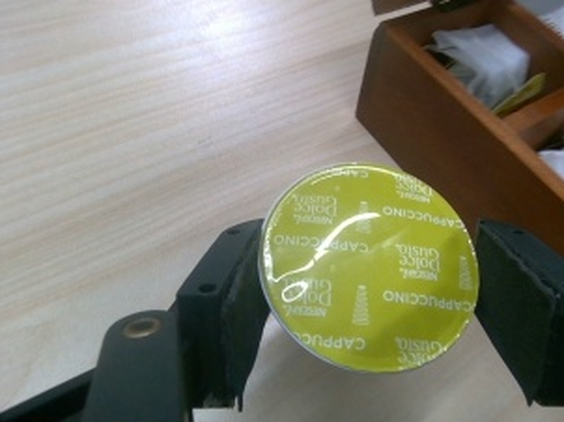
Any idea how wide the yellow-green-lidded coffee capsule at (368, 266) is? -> That'd be about 4.5 cm.
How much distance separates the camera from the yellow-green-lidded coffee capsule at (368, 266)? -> Maybe 8.2 cm.
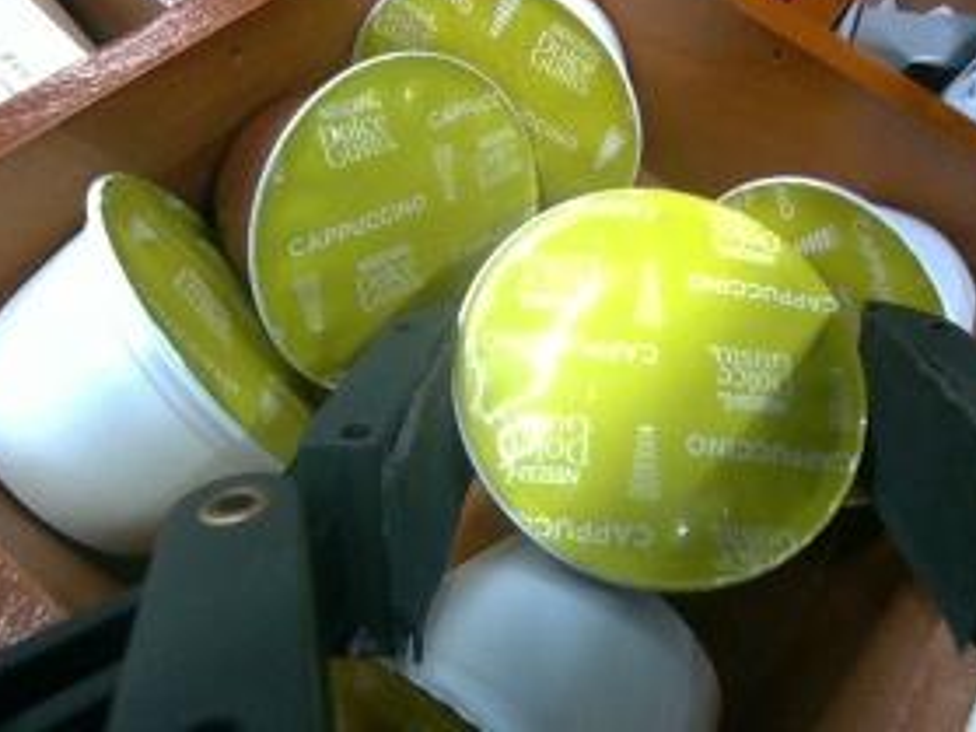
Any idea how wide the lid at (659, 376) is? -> That'd be about 4.7 cm.
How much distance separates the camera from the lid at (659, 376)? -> Maybe 8.4 cm.
